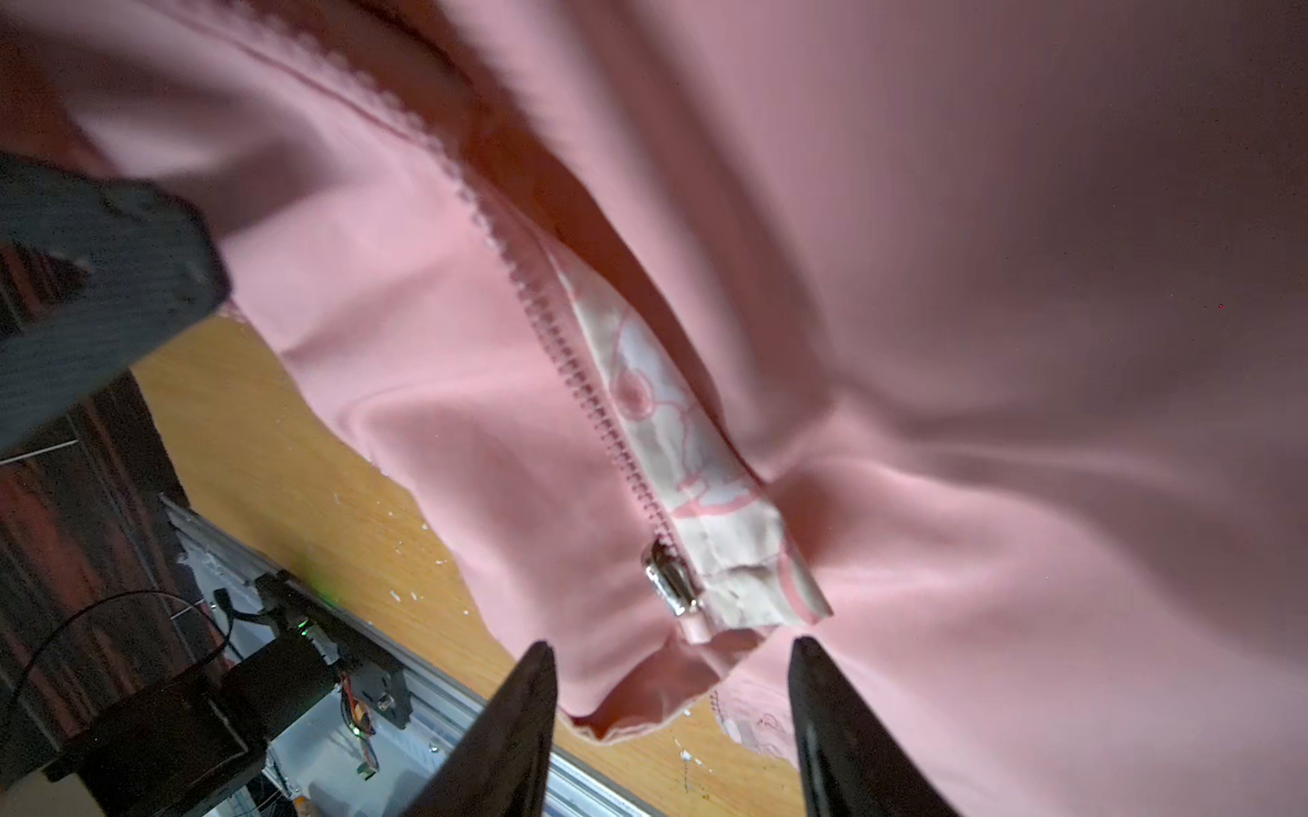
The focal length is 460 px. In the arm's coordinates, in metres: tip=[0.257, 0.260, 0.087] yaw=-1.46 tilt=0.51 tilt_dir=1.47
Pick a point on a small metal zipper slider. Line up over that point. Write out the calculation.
Small metal zipper slider: pixel (665, 568)
Going straight down, the gripper lands at: (718, 567)
Offset right in the picture ≈ -0.015 m
Offset up in the picture ≈ -0.004 m
Picture right, in the arm's axes = (cos(yaw), sin(yaw)) = (cos(-1.46), sin(-1.46)) = (0.111, -0.994)
Picture up, in the arm's axes = (-sin(yaw), cos(yaw)) = (0.994, 0.111)
Move = offset right × picture right + offset up × picture up = -0.015 × (0.111, -0.994) + (-0.004) × (0.994, 0.111) = (-0.006, 0.014) m
New position = tip + move = (0.257, 0.260) + (-0.006, 0.014) = (0.251, 0.274) m
Length of the move = √((-0.006)² + 0.014²) = 0.015 m
Lined up already (within 0.02 m)? 0.015 < 0.02, so yes
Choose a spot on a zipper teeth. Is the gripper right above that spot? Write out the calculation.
Zipper teeth: pixel (320, 60)
Going straight down, the gripper lands at: (718, 567)
Offset right in the picture ≈ -0.049 m
Offset up in the picture ≈ 0.102 m
Picture right, in the arm's axes = (cos(yaw), sin(yaw)) = (cos(-1.46), sin(-1.46)) = (0.111, -0.994)
Picture up, in the arm's axes = (-sin(yaw), cos(yaw)) = (0.994, 0.111)
Move = offset right × picture right + offset up × picture up = -0.049 × (0.111, -0.994) + 0.102 × (0.994, 0.111) = (0.096, 0.060) m
New position = tip + move = (0.257, 0.260) + (0.096, 0.060) = (0.353, 0.320) m
Length of the move = √(0.096² + 0.060²) = 0.113 m
Lined up (within 0.02 m)? 0.113 ≥ 0.02, so no
